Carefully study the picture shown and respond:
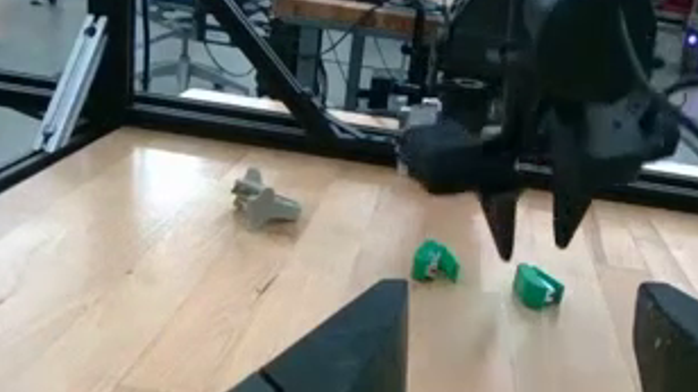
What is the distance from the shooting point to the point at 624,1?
13.59 inches

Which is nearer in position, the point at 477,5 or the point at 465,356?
the point at 465,356

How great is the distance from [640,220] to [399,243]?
260mm

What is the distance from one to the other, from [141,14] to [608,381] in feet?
1.935

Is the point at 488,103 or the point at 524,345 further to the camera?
the point at 488,103

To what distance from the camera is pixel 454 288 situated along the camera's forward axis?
524 mm

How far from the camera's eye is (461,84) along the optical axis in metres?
0.711

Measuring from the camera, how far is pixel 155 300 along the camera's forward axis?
1.555 feet

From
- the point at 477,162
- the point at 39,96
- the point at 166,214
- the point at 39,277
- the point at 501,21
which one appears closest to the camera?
the point at 477,162

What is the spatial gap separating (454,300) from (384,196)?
191mm

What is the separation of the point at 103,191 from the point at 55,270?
14.0 centimetres

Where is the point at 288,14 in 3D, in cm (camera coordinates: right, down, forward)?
(-15.2, -48.6, 201.4)

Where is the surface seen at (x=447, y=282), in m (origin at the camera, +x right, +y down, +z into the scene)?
(0.073, 0.062, 0.530)

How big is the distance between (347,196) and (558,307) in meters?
0.231

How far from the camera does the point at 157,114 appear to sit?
792 mm

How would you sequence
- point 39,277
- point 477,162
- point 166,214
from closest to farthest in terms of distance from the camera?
point 477,162 → point 39,277 → point 166,214

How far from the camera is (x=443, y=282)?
1.738ft

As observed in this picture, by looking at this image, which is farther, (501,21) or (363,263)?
(501,21)

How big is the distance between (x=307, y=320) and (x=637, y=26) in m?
0.260

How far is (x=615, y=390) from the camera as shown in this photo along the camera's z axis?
41.7 centimetres

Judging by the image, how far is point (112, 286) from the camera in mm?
485

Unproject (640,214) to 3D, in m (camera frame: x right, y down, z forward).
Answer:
(0.292, 0.018, 0.702)

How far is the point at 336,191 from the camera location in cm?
67.9
